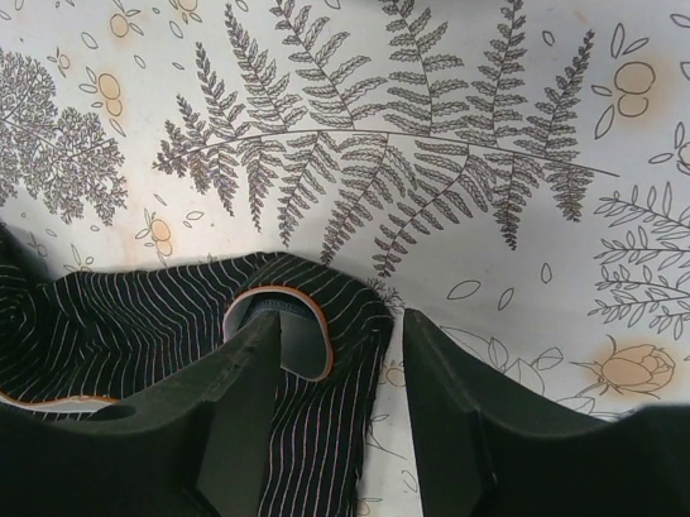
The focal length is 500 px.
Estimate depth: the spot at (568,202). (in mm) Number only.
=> 139
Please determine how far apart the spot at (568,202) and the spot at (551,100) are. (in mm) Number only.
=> 29
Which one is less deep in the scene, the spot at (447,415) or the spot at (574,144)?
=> spot at (447,415)
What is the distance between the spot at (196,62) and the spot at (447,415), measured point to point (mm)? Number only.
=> 148
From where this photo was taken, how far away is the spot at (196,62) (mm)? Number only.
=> 173
